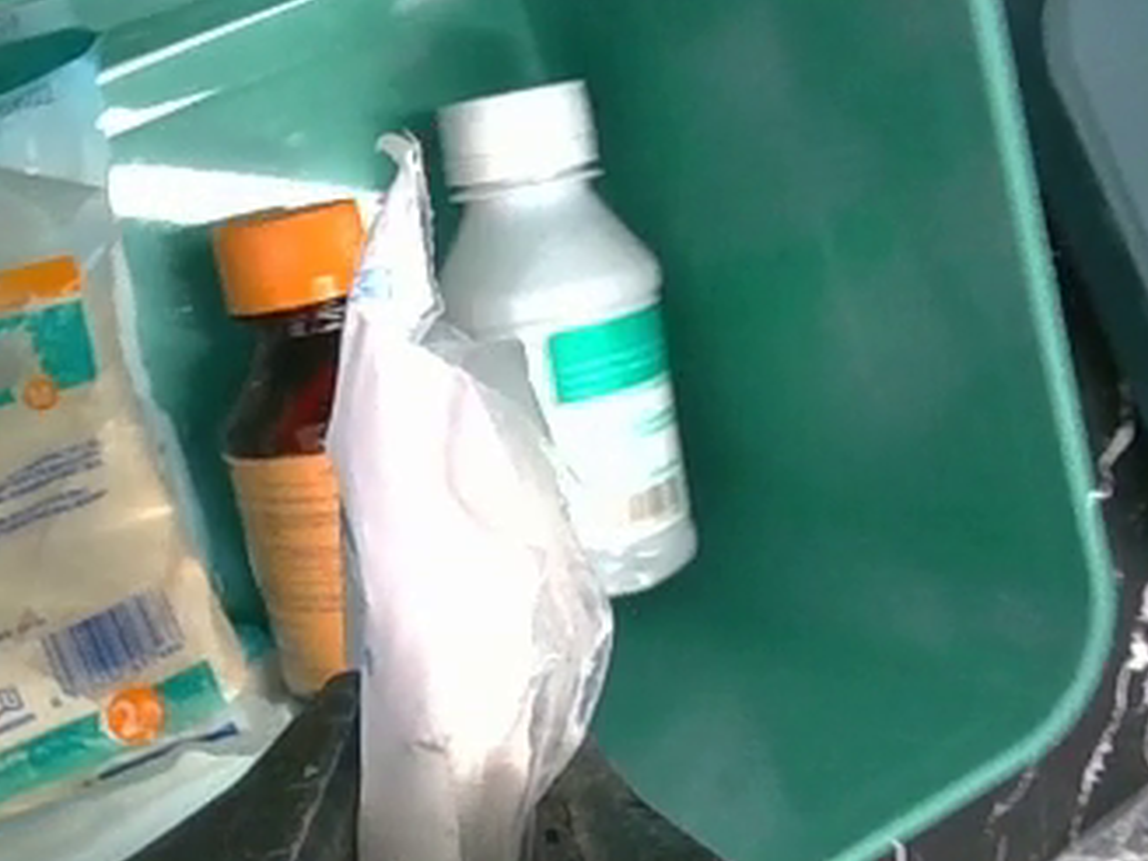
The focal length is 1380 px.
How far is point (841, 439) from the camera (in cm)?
25.5
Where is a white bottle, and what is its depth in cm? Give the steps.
Position in the image: (544, 274)
Edges: (473, 101), (673, 572)
Size in pixels = sqrt((673 - 473)^2 + (572 - 101)^2) = 512 px
Actual size ≈ 10.0 cm
Distance from the camera = focal length * actual size / size in pixels = 1380 * 10.0 / 512 = 27.0 cm
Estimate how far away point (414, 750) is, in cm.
11.9
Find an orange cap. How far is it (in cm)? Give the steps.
Position in the image: (281, 260)
Edges: (283, 212), (302, 305)
Size in pixels = sqrt((302 - 283)^2 + (305 - 212)^2) = 95 px
Actual size ≈ 1.6 cm
Distance from the camera = focal length * actual size / size in pixels = 1380 * 1.6 / 95 = 23.2 cm
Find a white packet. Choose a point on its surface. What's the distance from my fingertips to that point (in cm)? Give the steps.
Where the fingertips would meet: at (444, 705), depth ≈ 14.9 cm
White packet: at (481, 610), depth ≈ 12.5 cm
Forward = object depth - fingertip depth = 12.5 - 14.9 = -2.4 cm
Right of the fingertips ≈ 0.4 cm
Down from the fingertips ≈ -1.2 cm
Straight-line distance = sqrt(forward^2 + right^2 + down^2) = sqrt((-2.4)^2 + 0.4^2 + (-1.2)^2) = 2.7 cm
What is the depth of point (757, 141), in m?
0.238
